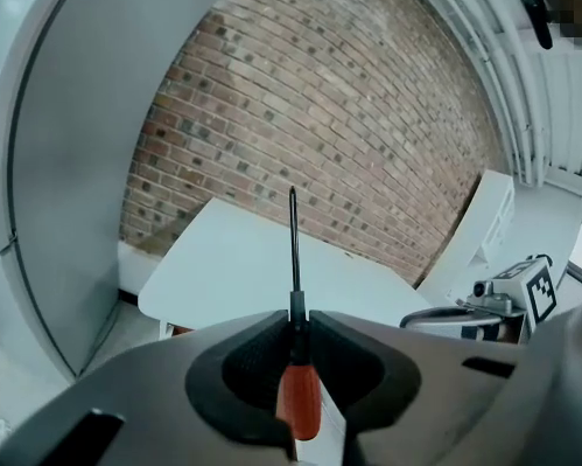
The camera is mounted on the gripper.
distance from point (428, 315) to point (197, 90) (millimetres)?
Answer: 903 millimetres
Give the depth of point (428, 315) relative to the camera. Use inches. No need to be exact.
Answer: 6 inches
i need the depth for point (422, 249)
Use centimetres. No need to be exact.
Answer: 125 centimetres
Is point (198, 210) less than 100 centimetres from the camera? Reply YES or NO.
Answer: YES
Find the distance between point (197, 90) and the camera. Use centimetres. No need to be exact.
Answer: 53 centimetres
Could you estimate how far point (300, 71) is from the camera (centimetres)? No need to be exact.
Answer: 58 centimetres
